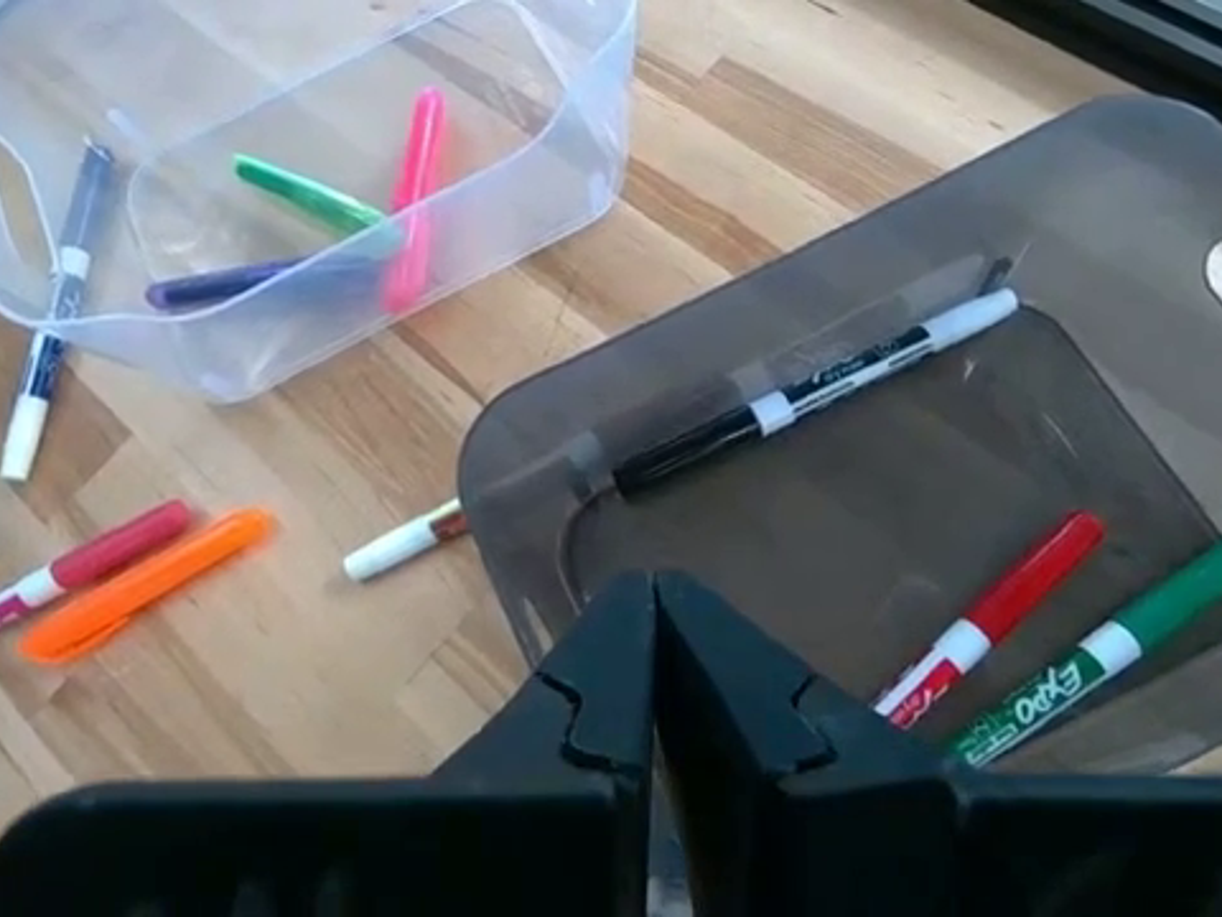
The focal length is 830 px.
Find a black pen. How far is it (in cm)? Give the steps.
Position in the image: (752, 421)
Endpoints: (618, 484), (1018, 299)
Size in the image = sqrt((1018 - 618)^2 + (484 - 299)^2) = 441 px
Physical size ≈ 13.7 cm
Distance from the camera = focal length * physical size / size in the image = 830 * 13.7 / 441 = 25.8 cm
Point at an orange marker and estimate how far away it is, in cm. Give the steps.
Position in the image: (72, 632)
Endpoints: (26, 657), (272, 516)
Size in the image = sqrt((272 - 26)^2 + (657 - 516)^2) = 284 px
Physical size ≈ 9.1 cm
Distance from the camera = focal length * physical size / size in the image = 830 * 9.1 / 284 = 26.6 cm
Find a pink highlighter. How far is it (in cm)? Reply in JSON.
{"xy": [418, 177], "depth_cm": 30.2}
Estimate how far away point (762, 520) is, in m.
0.252
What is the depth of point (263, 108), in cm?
33.1
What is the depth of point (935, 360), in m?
0.259
